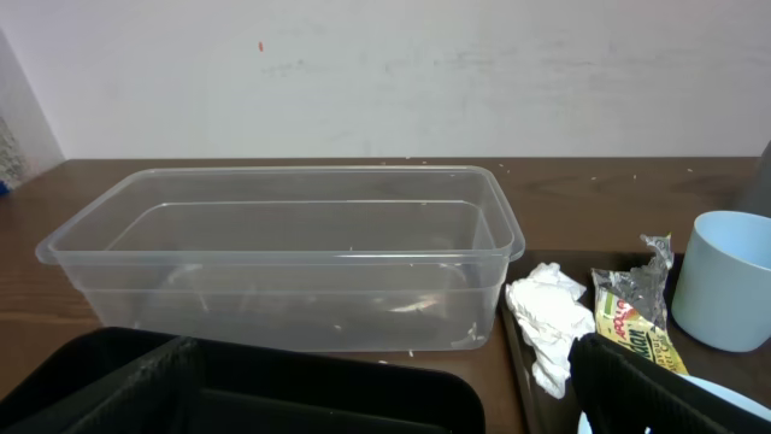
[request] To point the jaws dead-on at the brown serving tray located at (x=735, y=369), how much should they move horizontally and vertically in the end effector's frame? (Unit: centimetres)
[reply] right by 24.6 centimetres / down by 14.5 centimetres
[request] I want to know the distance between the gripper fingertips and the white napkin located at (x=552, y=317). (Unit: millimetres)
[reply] around 234 millimetres
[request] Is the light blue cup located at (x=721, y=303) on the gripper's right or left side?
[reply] right
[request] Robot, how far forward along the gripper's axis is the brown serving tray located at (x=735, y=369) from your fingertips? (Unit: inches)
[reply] around 5.1 inches
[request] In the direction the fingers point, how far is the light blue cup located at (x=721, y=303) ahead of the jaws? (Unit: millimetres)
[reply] around 143 millimetres
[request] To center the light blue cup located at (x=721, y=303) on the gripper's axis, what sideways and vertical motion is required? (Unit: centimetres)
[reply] right by 22.9 centimetres / down by 9.8 centimetres
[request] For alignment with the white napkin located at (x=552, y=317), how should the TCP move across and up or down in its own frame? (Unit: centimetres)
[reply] right by 12.2 centimetres / down by 12.2 centimetres
